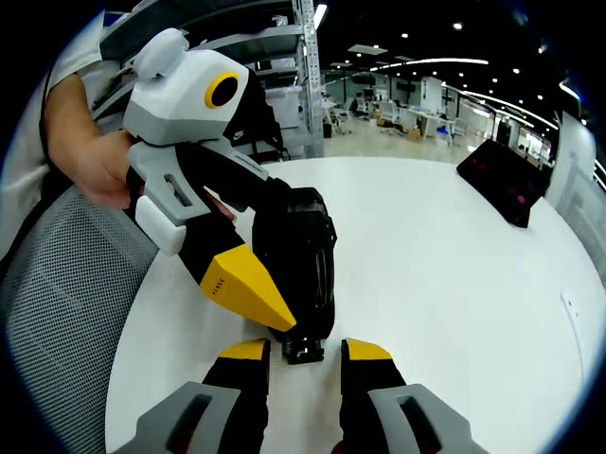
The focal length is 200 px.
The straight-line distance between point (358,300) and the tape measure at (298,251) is 8 centimetres.
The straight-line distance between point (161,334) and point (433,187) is 44 centimetres.
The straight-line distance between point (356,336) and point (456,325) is 9 centimetres.
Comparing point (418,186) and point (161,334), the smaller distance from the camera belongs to point (161,334).
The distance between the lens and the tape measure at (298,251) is 11 centimetres.
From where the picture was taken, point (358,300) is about 16 centimetres away.
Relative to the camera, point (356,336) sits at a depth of 14 centimetres.
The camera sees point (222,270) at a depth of 8 centimetres.
